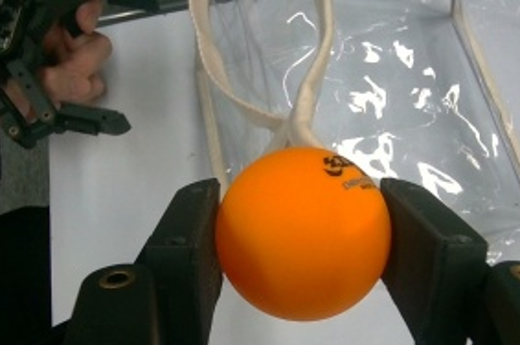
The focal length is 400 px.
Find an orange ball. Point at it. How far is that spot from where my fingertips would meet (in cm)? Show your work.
Where the fingertips would meet: at (302, 250), depth ≈ 11.2 cm
Orange ball: at (302, 226), depth ≈ 8.9 cm
Forward = object depth − fingertip depth = 8.9 − 11.2 = -2.3 cm
Right of the fingertips ≈ -0.2 cm
Down from the fingertips ≈ -0.7 cm
Straight-line distance = √(forward² + right² + down²) = √((-2.3)² + (-0.2)² + (-0.7)²) = 2.4 cm
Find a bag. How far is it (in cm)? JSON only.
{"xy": [454, 92], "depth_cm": 34.0}
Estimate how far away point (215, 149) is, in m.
0.34
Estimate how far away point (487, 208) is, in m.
0.32
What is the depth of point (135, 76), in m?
0.37
